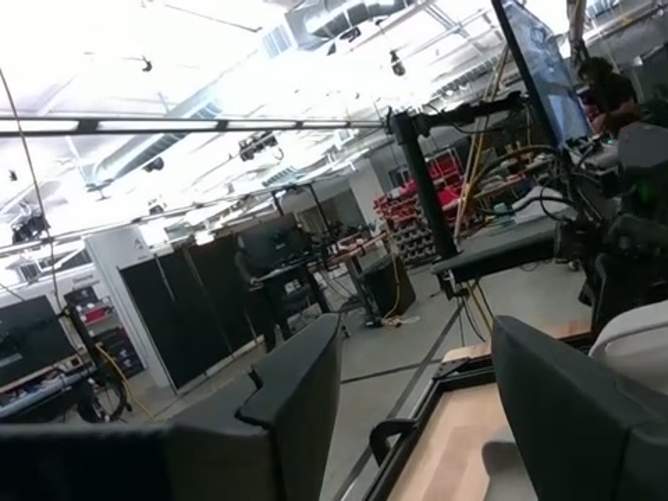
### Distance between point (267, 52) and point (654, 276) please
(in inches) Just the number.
169.3

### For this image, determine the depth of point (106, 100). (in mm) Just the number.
4138

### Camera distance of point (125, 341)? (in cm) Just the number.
535.4

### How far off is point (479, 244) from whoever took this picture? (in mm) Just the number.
1185

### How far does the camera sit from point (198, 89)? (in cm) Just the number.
449.7

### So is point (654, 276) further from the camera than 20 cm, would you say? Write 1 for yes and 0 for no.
1

